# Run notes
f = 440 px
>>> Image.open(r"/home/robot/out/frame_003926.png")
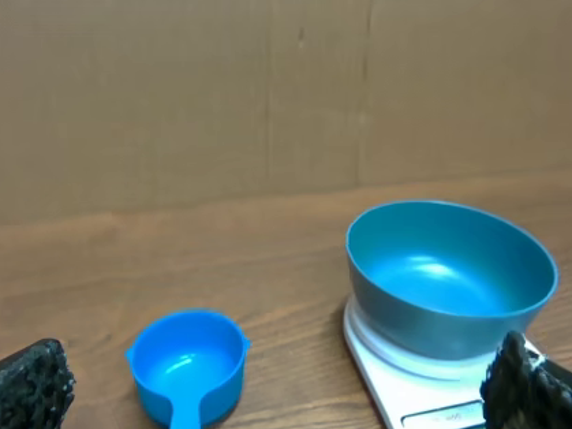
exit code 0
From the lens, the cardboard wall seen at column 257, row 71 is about 603 millimetres away.
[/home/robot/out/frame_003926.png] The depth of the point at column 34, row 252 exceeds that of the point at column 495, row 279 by 124 millimetres.
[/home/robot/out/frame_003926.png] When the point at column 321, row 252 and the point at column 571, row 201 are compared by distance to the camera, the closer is the point at column 321, row 252.
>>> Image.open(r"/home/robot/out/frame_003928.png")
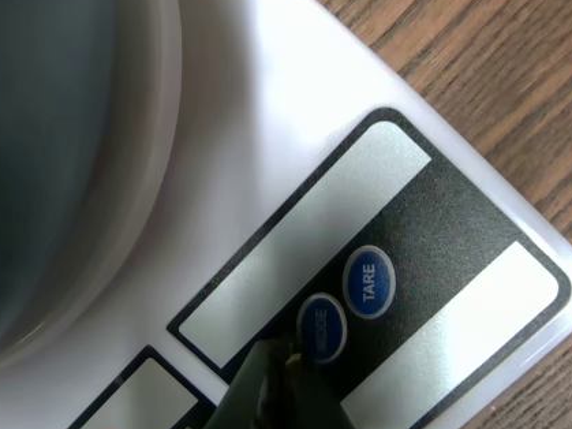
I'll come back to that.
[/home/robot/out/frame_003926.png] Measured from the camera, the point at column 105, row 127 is 584 millimetres away.
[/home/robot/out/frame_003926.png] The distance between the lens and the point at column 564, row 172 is 790 millimetres.
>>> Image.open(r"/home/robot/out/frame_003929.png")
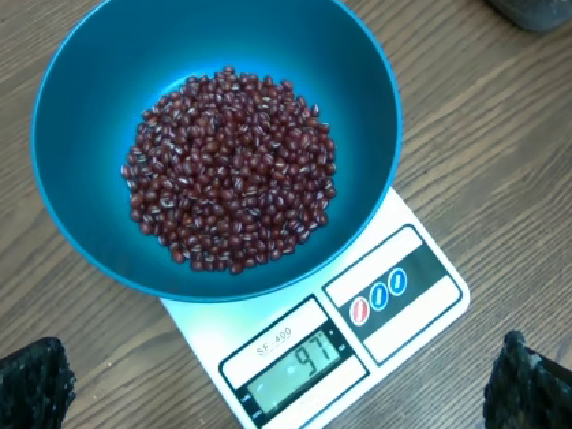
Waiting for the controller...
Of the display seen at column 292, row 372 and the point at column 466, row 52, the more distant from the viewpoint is the point at column 466, row 52.
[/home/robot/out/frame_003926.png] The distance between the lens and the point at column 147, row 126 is 597 millimetres.
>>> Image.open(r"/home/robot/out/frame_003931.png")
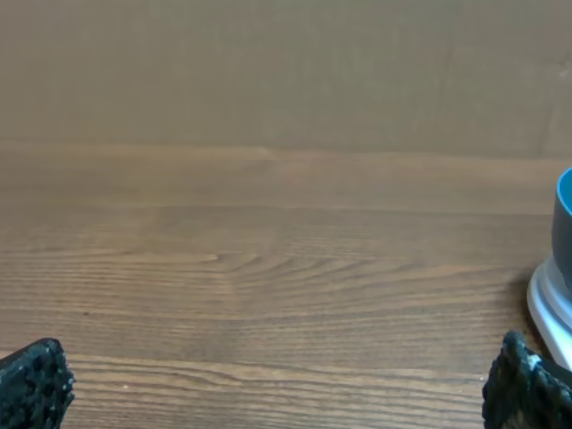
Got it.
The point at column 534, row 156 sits 596 millimetres from the camera.
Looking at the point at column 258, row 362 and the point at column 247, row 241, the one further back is the point at column 247, row 241.
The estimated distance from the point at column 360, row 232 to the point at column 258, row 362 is 182 millimetres.
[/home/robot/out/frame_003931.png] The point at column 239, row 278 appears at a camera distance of 380 millimetres.
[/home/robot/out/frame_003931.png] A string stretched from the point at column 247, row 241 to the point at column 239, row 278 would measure 54 millimetres.
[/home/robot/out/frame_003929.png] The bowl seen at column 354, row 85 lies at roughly 232 millimetres from the camera.
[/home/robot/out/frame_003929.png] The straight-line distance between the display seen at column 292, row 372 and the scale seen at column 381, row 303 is 64 millimetres.
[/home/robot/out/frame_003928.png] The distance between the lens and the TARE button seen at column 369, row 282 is 94 millimetres.
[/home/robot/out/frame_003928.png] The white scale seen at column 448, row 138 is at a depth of 88 millimetres.
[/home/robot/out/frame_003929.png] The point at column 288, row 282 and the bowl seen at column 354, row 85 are 114 millimetres apart.
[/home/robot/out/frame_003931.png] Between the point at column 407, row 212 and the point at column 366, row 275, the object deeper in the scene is the point at column 407, row 212.
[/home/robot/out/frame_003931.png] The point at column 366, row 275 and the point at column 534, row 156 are 367 millimetres apart.
